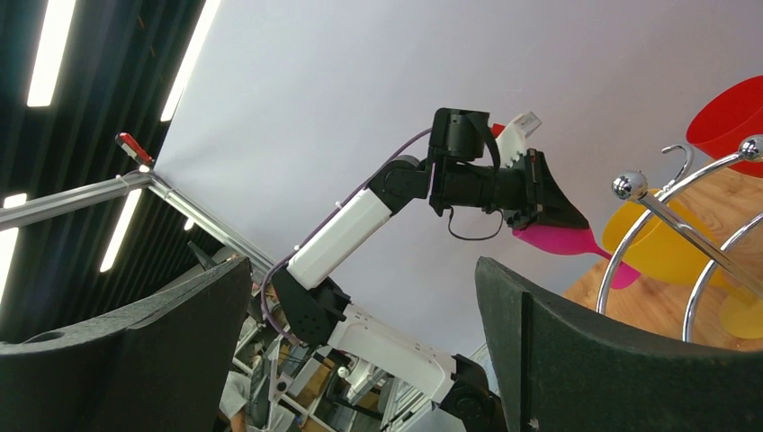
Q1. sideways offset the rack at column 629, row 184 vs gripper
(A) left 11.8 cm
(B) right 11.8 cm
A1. B

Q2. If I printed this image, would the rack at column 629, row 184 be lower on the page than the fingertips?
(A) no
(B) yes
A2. A

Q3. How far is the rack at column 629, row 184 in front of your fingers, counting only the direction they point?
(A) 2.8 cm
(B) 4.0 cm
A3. B

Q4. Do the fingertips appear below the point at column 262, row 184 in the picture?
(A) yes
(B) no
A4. A

